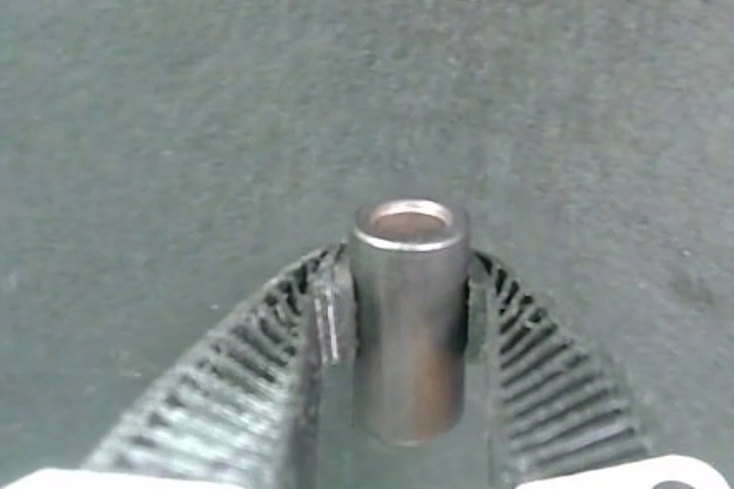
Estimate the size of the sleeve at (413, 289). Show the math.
Actual size ≈ 3.9 cm
Edges: (406, 201), (425, 439)
Apparent size = sqrt((425 - 406)^2 + (439 - 201)^2) = 239 px
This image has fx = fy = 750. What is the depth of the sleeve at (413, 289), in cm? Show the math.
Distance = focal length * actual size / apparent size = 750 * 3.9 / 239 = 12.2 cm
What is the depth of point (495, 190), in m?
0.162
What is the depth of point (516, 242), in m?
0.160
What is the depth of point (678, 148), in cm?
16.2
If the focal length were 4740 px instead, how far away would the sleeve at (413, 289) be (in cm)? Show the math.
Distance = focal length * actual size / apparent size = 4740 * 3.9 / 239 = 77.3 cm
